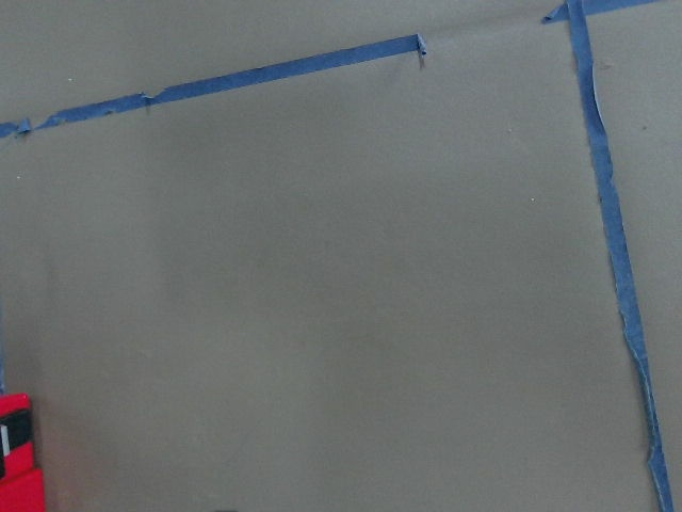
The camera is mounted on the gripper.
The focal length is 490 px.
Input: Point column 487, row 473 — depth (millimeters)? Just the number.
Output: 280
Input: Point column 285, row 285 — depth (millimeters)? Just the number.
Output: 306
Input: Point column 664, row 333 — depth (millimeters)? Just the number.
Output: 270
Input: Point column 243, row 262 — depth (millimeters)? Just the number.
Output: 311
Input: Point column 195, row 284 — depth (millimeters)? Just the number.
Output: 315
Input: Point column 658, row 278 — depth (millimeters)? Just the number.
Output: 272
